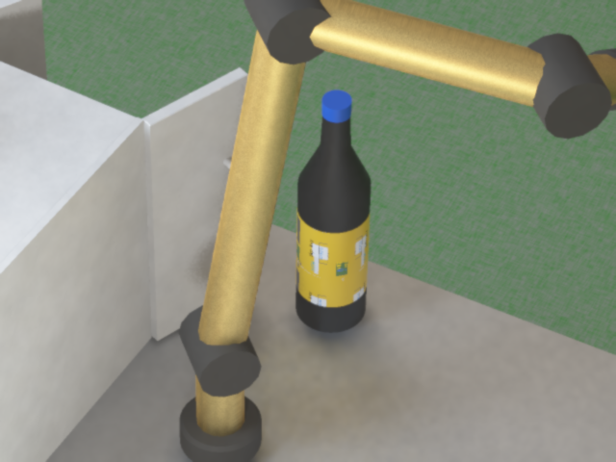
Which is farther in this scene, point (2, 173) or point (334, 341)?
point (334, 341)

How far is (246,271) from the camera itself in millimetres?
2637

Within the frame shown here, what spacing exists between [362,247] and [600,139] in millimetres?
1444

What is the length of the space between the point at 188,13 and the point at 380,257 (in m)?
0.626

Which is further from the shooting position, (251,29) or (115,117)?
(251,29)

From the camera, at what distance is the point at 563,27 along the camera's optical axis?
14.579 feet

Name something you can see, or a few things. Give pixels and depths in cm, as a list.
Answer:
- bottle (333,226): 283.3 cm

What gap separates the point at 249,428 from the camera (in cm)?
280.2

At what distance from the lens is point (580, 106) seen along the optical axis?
241.4 centimetres

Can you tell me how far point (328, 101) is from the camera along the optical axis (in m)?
2.759

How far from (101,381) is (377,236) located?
1.284 metres

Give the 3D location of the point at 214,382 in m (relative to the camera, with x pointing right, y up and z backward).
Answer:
(-0.093, -0.149, -2.715)

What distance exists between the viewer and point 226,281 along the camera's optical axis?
8.682ft

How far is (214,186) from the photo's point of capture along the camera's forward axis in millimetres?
2838

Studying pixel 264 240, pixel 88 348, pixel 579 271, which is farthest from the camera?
pixel 579 271

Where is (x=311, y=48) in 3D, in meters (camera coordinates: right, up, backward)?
(0.003, 0.162, -2.449)

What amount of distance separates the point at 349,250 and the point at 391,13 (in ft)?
1.561

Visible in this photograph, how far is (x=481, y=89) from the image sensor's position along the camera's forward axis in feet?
7.993
